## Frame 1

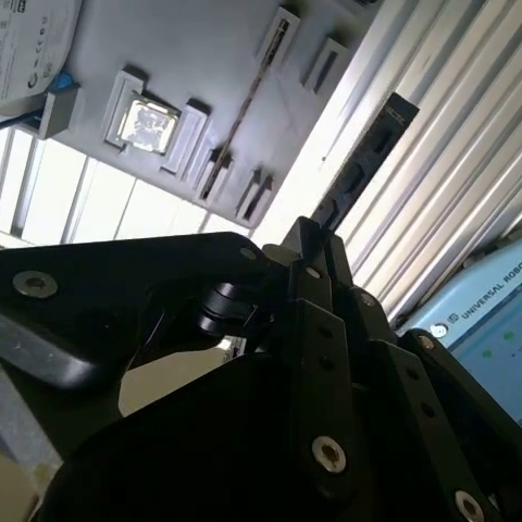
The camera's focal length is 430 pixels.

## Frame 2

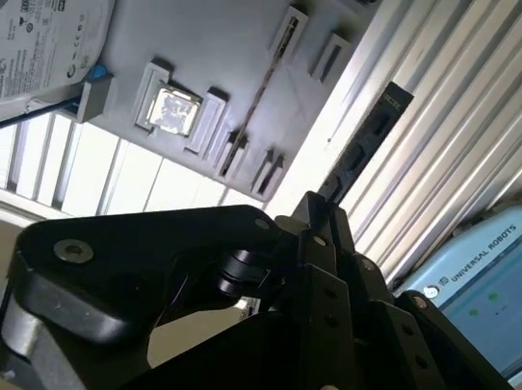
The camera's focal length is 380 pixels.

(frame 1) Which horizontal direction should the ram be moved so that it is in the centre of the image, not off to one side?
Left

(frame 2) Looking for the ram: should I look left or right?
Right

